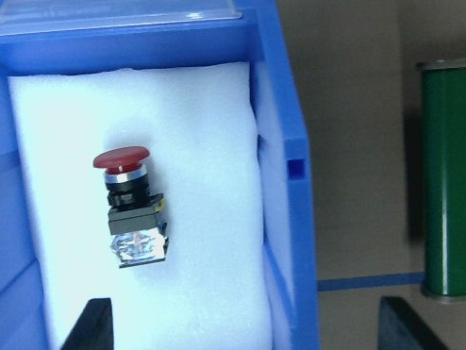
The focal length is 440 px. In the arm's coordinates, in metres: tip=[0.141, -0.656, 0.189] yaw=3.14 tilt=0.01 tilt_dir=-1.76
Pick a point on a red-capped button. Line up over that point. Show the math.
Red-capped button: at (124, 159)
Spot straight below the gripper: (234, 206)
Offset right in the image ~ -0.071 m
Offset up in the image ~ 0.040 m
Image right, in the arm's axes = (cos(yaw), sin(yaw)) = (cos(3.14), sin(3.14)) = (-1.000, 0.002)
Image up, in the arm's axes = (-sin(yaw), cos(yaw)) = (-0.002, -1.000)
Move = offset right * image right + offset up * image up = -0.071 * (-1.000, 0.002) + 0.040 * (-0.002, -1.000) = (0.071, -0.040) m
Target = tip + move = (0.141, -0.656) + (0.071, -0.040) = (0.212, -0.696) m
Length of the move = sqrt(0.071**2 + (-0.040)**2) = 0.081 m
Lined up before the move (within 0.02 m)? 0.081 >= 0.02, so no
